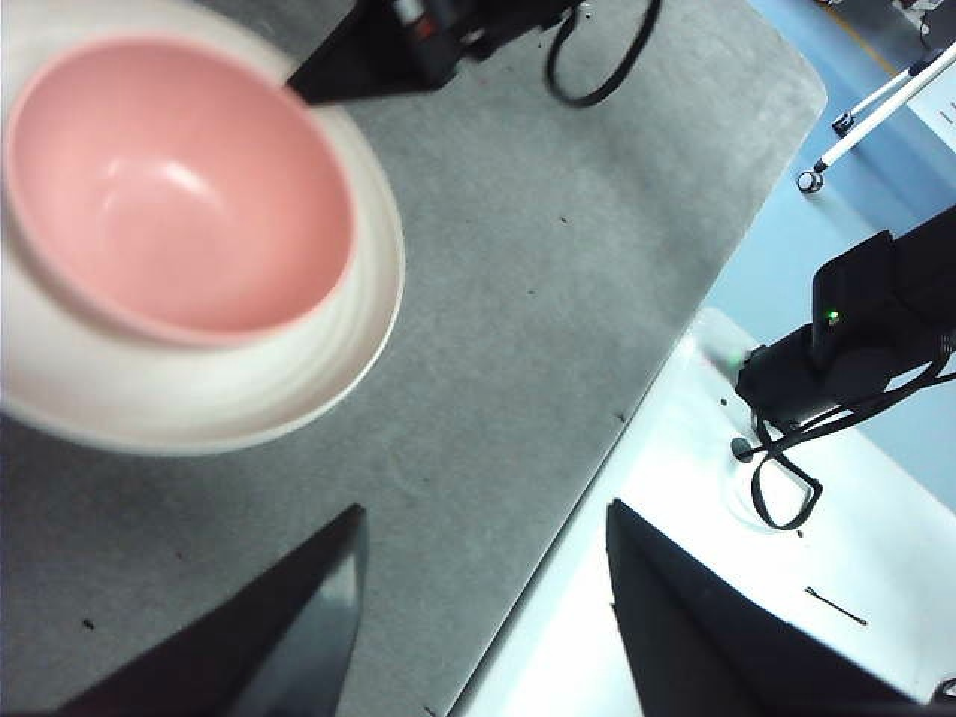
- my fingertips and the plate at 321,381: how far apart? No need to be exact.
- About 19 cm
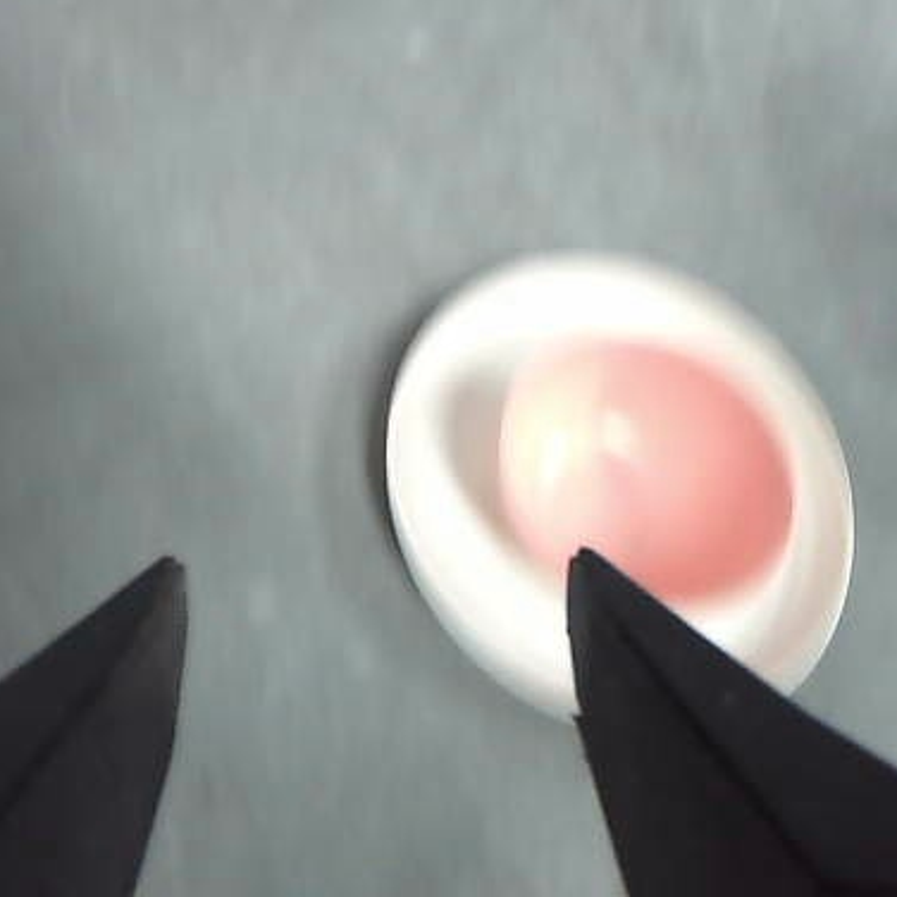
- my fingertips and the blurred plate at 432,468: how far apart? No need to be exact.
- About 33 cm
